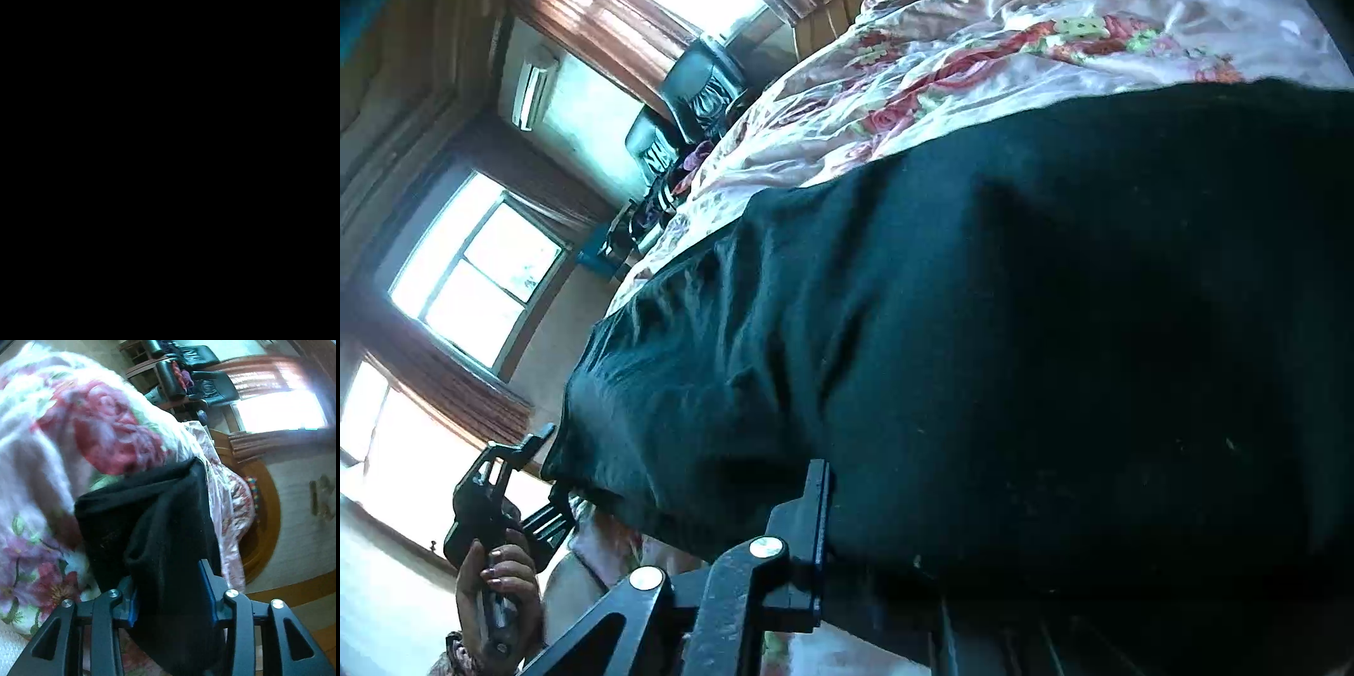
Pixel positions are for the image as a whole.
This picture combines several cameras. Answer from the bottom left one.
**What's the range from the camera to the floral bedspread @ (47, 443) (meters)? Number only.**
0.062

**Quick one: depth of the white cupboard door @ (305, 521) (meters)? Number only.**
1.544

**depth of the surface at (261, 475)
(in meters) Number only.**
1.636

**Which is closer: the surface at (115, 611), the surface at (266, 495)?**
surface at (115, 611)

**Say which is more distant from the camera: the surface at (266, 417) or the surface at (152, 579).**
surface at (266, 417)

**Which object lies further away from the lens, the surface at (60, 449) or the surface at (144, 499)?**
surface at (144, 499)

